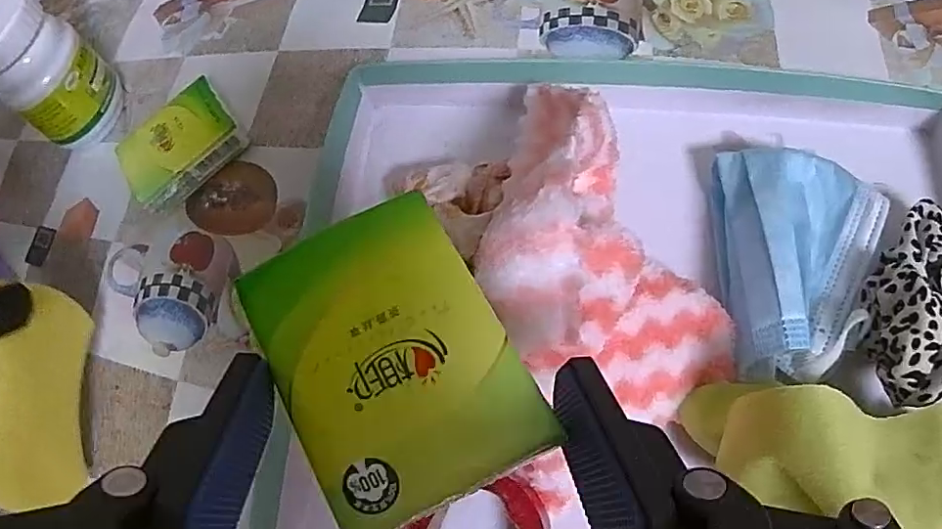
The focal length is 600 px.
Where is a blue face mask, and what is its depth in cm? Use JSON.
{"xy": [795, 226], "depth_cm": 18.8}
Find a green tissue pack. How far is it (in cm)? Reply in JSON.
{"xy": [409, 398], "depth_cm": 10.9}
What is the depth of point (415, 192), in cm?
13.2
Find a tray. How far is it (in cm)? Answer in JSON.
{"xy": [898, 138], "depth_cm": 21.3}
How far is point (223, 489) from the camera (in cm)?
8.5
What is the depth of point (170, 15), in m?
0.37
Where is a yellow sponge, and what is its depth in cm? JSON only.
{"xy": [18, 424], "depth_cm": 20.8}
